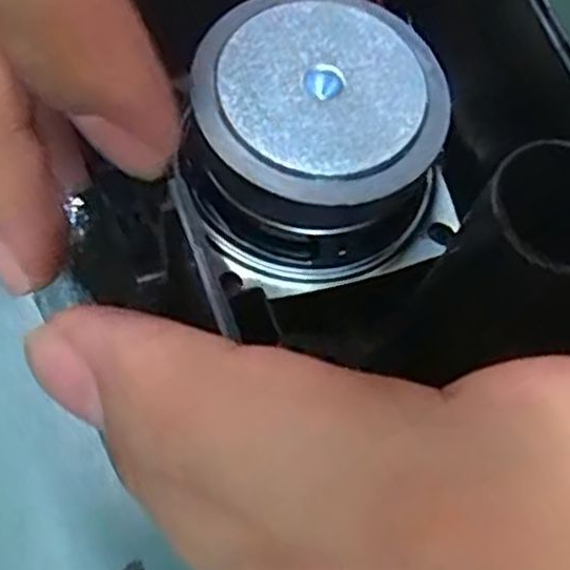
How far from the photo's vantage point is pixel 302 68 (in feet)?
0.45

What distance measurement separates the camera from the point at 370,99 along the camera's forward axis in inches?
5.33

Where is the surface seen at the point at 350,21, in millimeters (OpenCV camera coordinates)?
(12, -45, 142)

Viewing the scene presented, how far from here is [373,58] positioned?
0.14 metres

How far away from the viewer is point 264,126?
13.1 cm

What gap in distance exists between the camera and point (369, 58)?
0.456ft

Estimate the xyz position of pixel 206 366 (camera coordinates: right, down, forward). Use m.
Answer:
(-0.008, 0.008, 0.079)

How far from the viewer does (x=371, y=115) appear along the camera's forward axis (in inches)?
5.29

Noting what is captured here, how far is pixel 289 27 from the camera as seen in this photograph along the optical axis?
140mm

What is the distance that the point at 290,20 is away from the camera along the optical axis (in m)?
0.14

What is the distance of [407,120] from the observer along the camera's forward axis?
13.4 centimetres
